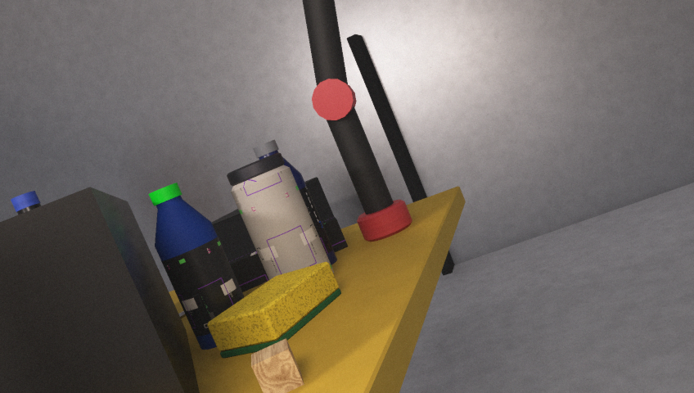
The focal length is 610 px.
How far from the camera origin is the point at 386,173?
3.376m

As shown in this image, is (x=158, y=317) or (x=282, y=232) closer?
(x=158, y=317)

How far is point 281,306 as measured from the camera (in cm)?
52.4

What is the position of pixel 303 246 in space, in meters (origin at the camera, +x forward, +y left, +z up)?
(0.652, 0.047, -0.053)

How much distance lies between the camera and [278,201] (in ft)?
2.114

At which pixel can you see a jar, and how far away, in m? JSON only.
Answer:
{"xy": [276, 216], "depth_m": 0.644}

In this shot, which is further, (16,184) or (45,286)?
(16,184)

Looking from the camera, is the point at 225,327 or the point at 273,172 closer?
the point at 225,327

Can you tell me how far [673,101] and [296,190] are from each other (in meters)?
2.949

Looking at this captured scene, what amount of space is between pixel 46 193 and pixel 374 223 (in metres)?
3.584

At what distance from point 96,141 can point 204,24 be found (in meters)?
0.987

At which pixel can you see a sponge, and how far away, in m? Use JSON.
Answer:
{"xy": [274, 310], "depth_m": 0.515}

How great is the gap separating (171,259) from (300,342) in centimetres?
17.1

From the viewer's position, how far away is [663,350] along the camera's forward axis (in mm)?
1705

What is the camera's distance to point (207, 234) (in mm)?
600

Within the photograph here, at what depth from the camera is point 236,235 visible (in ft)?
7.248

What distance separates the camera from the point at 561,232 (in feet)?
10.404

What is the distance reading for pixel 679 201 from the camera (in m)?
2.883

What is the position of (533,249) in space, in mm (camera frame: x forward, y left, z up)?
(3092, -949, -269)
